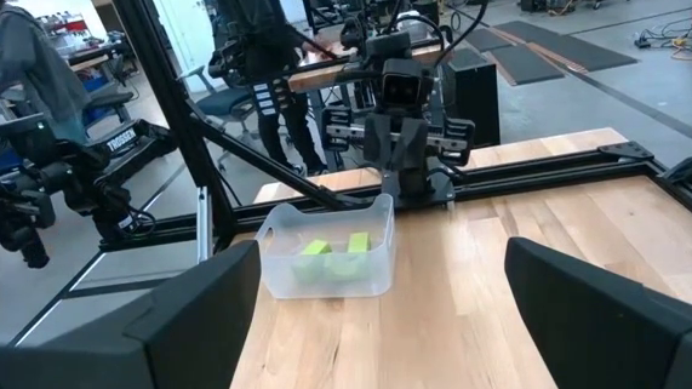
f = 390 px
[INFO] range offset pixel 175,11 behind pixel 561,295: 4574 millimeters.
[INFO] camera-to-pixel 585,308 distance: 76 millimeters.
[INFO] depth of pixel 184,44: 4812 millimeters.
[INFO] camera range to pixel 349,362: 441 millimeters.
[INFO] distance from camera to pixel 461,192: 659 millimeters.
